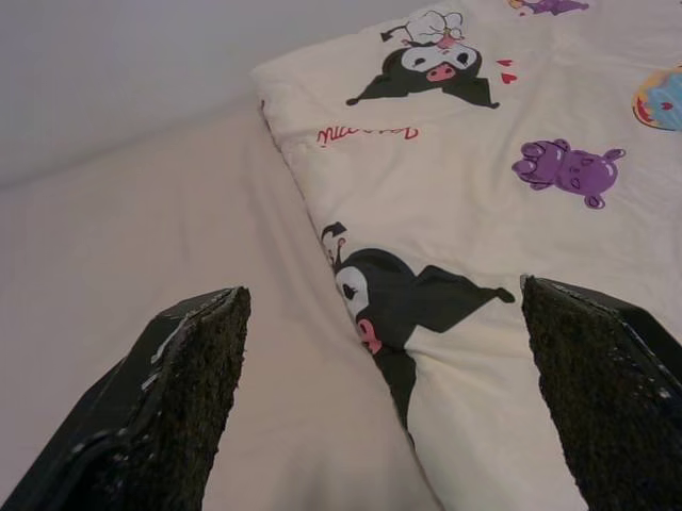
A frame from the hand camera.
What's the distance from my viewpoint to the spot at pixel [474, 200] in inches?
Its depth is about 18.7 inches.

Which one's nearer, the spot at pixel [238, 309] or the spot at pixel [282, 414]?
It's the spot at pixel [238, 309].

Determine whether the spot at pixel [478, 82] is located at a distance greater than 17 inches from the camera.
Yes.

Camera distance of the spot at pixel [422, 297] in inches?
Around 16.1 inches.

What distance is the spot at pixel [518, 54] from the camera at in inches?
Approximately 25.1 inches.

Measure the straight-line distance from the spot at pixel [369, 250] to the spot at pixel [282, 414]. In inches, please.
7.3 inches or so.

